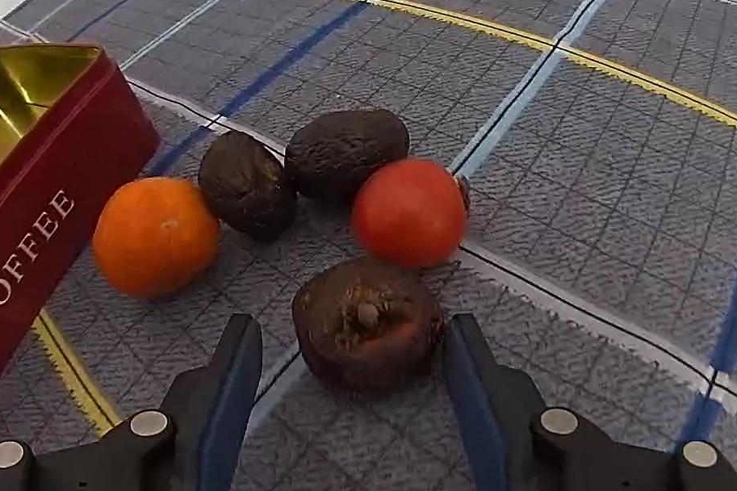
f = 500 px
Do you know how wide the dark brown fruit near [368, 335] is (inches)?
1.4 inches.

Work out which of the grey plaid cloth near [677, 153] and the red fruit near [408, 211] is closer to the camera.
The red fruit.

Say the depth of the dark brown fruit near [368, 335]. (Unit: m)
0.113 metres.

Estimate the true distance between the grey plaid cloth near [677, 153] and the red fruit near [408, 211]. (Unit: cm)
10.5 centimetres.

